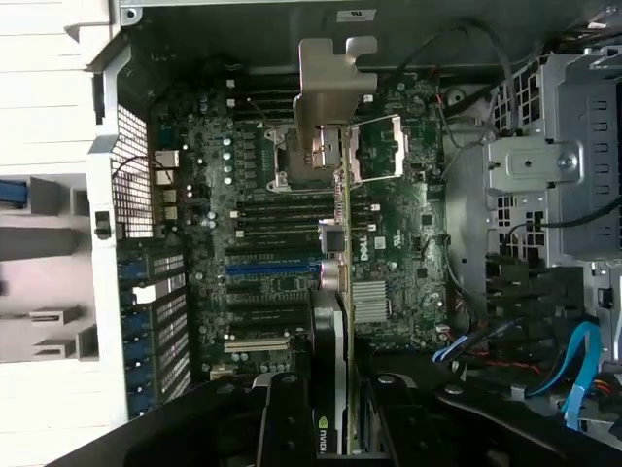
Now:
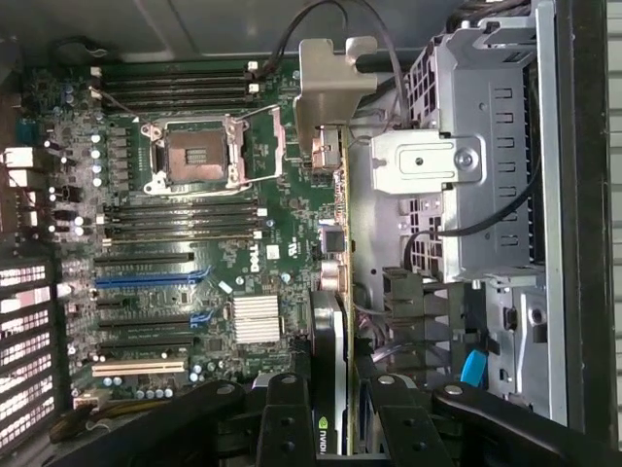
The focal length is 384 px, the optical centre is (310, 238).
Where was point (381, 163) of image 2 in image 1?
[495, 166]
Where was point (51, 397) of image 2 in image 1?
[189, 371]
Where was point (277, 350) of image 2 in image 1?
[382, 330]
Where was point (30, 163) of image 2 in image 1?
[176, 164]
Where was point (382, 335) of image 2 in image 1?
[476, 315]
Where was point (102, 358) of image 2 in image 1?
[232, 336]
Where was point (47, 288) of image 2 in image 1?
[183, 274]
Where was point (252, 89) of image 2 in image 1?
[367, 100]
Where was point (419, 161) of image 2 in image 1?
[528, 164]
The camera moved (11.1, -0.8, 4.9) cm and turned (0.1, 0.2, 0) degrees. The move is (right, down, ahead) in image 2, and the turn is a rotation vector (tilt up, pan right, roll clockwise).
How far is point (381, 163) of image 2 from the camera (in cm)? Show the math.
Match in image 1: (495, 166)
Lens distortion: small
Corrected for the turn = (495, 166) rotated by (-0.1, -0.2, 0) degrees = (493, 167)
Disparity in x = 493 - 381 = 112 px
Pixels from centre = 493 - 310 = 183 px
Depth = (focal length * move right - pixels from centre * move ahead) / disparity = (384 * 11.1 - 183 * 4.9) / 112 = (4262.4 - 896.7) / 112 = 3365.7 / 112 = 30.1 cm
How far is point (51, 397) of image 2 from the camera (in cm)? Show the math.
Match in image 1: (189, 371)
Lens distortion: small
Corrected for the turn = (189, 371) rotated by (-0.1, -0.2, 0) degrees = (187, 372)
Disparity in x = 187 - 51 = 136 px
Pixels from centre = 187 - 310 = -123 px
Depth = (focal length * move right - pixels from centre * move ahead) / disparity = (384 * 11.1 - (-123) * 4.9) / 136 = (4262.4 - (-602.7)) / 136 = 4865.1 / 136 = 35.8 cm
